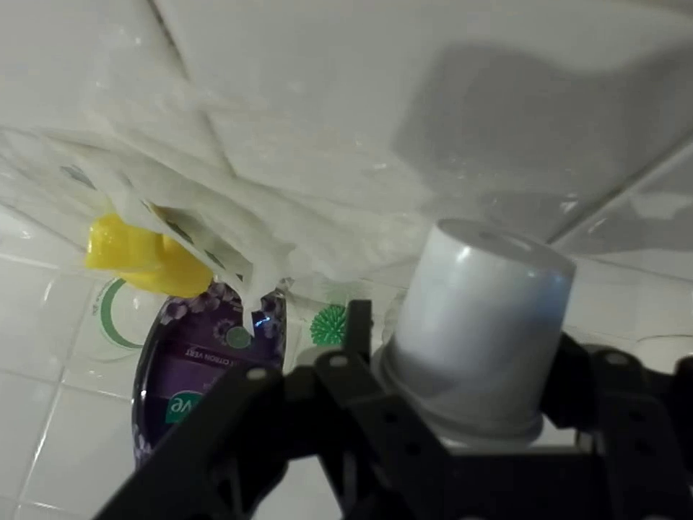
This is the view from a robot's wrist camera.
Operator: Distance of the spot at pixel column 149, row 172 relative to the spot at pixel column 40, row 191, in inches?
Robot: Around 4.5 in.
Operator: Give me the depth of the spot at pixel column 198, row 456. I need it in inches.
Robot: I'd say 3.6 in.
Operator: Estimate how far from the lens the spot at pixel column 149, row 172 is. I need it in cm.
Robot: 19.6 cm.
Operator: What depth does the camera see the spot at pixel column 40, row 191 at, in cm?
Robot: Around 27.3 cm.
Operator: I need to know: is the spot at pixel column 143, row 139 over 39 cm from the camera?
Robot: No.
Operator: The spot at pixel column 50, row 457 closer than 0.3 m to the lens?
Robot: No.
